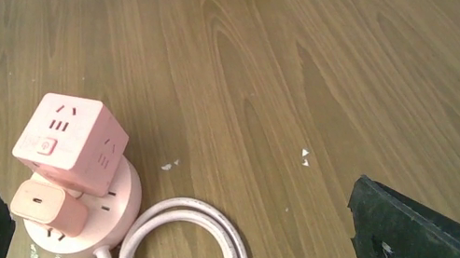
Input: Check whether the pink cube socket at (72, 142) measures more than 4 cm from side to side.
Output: yes
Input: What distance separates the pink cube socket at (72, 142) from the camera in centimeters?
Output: Around 27.1 cm.
